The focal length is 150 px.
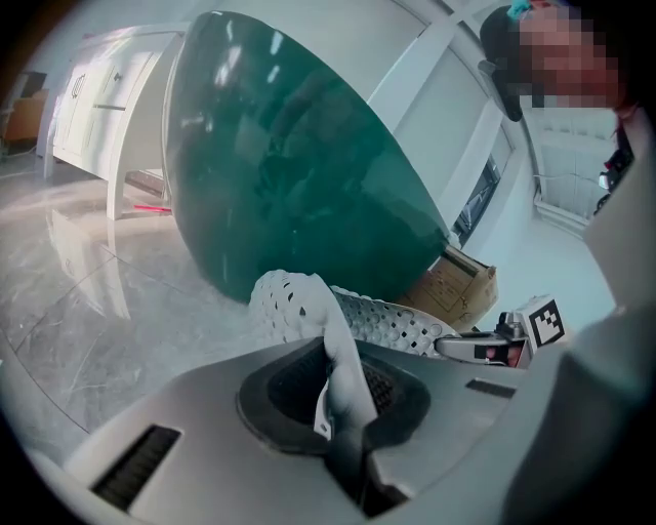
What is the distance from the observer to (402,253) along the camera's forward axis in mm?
443

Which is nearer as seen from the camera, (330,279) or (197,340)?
(197,340)

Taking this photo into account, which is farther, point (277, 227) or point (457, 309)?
point (457, 309)

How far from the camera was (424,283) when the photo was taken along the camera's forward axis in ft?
2.38

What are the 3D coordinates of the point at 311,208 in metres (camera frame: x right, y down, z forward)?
(-0.030, -0.102, 0.288)

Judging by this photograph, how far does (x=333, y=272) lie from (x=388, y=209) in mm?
210

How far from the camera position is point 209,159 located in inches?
7.64

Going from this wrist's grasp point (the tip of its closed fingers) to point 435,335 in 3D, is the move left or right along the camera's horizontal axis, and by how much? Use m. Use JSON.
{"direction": "right", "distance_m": 0.157}

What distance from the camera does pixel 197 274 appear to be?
0.42 metres

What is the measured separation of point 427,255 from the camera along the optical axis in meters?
0.51

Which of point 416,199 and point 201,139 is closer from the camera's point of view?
point 201,139

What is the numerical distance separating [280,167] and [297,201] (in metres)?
0.07

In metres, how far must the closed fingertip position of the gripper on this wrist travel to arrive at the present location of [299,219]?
0.24

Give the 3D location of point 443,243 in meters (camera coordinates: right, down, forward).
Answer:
(0.436, -0.069, 0.499)

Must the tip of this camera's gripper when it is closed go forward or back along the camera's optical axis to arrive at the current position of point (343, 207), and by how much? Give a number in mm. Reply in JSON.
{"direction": "forward", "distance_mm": 192}

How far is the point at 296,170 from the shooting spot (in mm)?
237

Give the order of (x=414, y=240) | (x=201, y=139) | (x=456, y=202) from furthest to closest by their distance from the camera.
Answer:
1. (x=456, y=202)
2. (x=414, y=240)
3. (x=201, y=139)

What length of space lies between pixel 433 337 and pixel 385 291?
0.38 metres

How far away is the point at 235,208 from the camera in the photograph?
0.26m

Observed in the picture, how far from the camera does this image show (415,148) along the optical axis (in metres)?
0.97

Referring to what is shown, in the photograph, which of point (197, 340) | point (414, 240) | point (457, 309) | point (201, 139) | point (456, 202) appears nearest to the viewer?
point (201, 139)

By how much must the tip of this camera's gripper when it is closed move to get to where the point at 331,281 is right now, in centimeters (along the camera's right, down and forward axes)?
(0.6, 0.2, 32.8)

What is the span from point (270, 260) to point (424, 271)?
60.2cm

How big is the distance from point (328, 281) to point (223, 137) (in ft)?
1.29

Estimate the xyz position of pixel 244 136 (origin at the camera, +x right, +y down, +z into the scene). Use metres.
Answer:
(-0.126, -0.192, 0.183)

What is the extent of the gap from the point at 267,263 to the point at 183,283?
28.8cm

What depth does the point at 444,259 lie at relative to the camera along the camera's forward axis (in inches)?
25.80
